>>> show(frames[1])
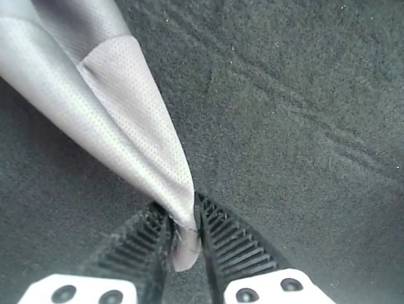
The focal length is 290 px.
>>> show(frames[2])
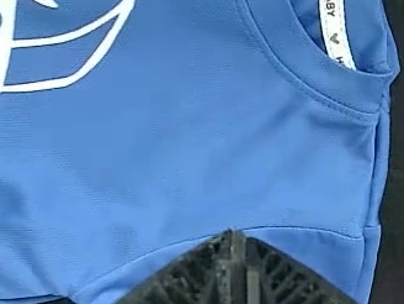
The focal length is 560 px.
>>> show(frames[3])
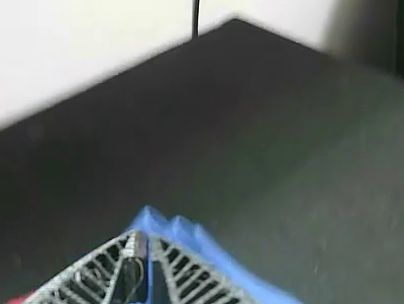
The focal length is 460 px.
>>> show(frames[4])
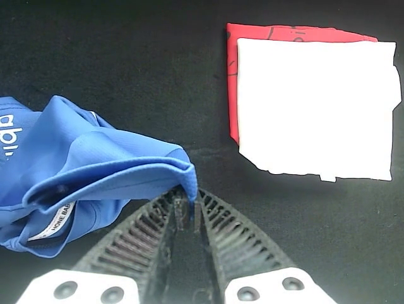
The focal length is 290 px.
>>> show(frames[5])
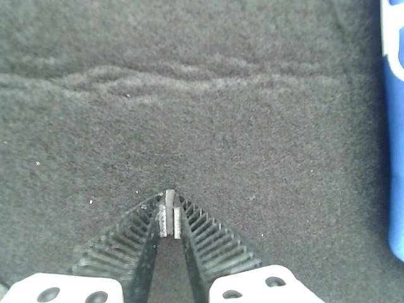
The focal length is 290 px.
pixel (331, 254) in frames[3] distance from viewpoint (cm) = 21.0
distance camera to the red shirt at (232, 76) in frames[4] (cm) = 31.3
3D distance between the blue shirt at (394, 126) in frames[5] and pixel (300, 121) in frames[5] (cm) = 4.6
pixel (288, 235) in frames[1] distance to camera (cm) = 18.3
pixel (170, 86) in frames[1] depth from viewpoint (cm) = 16.0
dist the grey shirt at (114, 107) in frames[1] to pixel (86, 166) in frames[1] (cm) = 5.7
